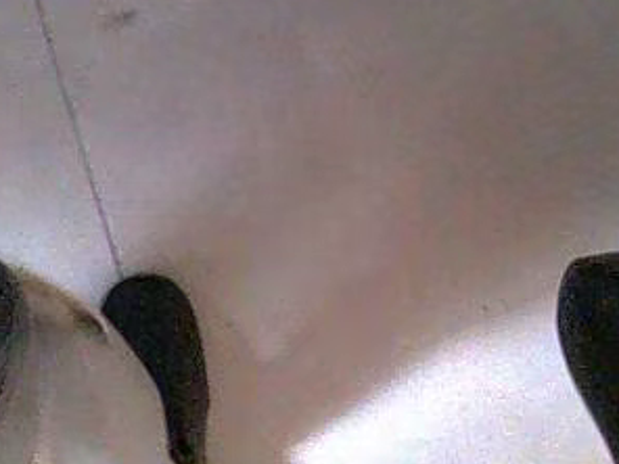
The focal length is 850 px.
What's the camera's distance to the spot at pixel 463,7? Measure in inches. 24 in.
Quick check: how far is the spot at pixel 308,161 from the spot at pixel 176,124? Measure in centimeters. 10 cm.
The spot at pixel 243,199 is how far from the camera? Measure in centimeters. 60 cm.
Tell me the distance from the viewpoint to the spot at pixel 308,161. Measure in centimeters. 60 cm.
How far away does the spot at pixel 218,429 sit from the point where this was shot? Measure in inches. 24 in.
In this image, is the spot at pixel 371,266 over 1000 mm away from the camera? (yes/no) No.
